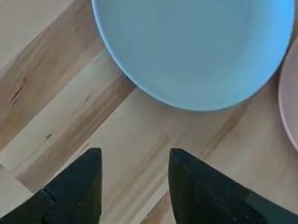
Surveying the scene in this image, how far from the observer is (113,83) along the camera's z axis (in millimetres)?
277

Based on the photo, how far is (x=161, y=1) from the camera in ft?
0.953

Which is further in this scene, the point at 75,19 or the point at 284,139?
the point at 284,139

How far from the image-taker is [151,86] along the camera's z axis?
0.274 meters

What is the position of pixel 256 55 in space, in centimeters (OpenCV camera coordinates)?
(10.1, -5.4, 32.5)

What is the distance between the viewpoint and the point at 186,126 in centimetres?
30.9

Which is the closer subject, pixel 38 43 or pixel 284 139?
pixel 38 43

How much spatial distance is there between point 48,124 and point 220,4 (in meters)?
0.195

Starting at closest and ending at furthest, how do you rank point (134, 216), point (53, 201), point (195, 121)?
1. point (53, 201)
2. point (134, 216)
3. point (195, 121)

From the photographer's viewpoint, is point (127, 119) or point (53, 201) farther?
point (127, 119)

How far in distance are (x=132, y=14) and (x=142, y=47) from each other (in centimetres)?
3.0

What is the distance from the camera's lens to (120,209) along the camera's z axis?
0.284 metres

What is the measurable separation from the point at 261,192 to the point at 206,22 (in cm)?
18.0

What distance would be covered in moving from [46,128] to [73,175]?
186 mm

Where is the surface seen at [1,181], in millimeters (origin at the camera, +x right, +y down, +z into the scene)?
(-115, 54, 242)

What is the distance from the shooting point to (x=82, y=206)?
0.066 m

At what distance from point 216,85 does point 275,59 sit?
60mm

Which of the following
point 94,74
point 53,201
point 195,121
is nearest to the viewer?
point 53,201

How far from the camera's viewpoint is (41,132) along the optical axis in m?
0.254

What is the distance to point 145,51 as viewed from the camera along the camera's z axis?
0.931 ft

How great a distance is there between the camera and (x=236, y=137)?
333 mm

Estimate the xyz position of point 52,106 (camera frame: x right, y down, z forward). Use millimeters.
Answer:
(-79, -5, 256)

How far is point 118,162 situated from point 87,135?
0.120 ft
